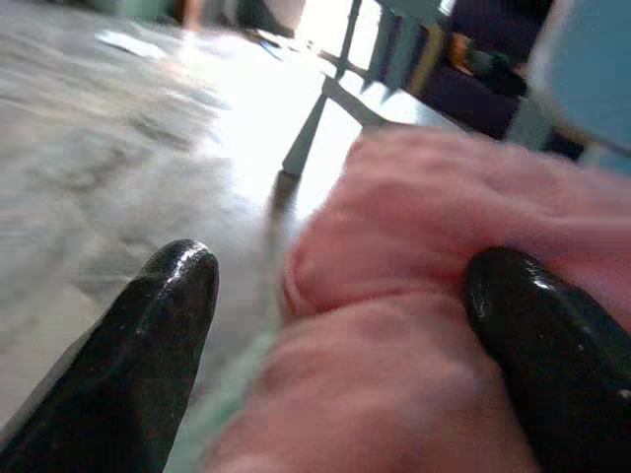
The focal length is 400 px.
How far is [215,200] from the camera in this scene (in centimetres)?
89.0

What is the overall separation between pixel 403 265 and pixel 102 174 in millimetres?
874

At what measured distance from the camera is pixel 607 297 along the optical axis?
9.0cm

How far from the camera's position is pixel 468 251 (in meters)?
0.101

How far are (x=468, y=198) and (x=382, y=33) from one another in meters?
0.999

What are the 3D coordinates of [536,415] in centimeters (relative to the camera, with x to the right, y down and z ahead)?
(3.8, 3.0, 6.9)

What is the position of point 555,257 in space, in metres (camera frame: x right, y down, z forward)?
(0.057, 0.004, 0.095)

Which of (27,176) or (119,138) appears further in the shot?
(119,138)

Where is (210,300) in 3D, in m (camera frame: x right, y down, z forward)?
(-0.026, 0.015, 0.100)

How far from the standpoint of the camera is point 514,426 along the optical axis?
0.073 metres

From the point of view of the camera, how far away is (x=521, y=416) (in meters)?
0.073

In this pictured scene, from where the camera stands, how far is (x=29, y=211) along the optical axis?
71.2cm

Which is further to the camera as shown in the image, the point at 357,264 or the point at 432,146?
the point at 432,146

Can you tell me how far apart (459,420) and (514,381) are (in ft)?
0.044

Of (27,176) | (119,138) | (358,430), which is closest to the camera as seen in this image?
(358,430)

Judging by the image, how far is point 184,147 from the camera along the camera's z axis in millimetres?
1030

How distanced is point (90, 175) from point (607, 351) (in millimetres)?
919

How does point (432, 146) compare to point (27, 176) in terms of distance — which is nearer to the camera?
point (432, 146)

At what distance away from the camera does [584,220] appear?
0.100 meters

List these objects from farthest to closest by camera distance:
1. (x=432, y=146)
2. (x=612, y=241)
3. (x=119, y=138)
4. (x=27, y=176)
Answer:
(x=119, y=138), (x=27, y=176), (x=432, y=146), (x=612, y=241)

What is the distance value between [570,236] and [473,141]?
0.175 feet

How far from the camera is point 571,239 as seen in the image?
96 mm

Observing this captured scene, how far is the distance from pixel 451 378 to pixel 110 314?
6.3 centimetres
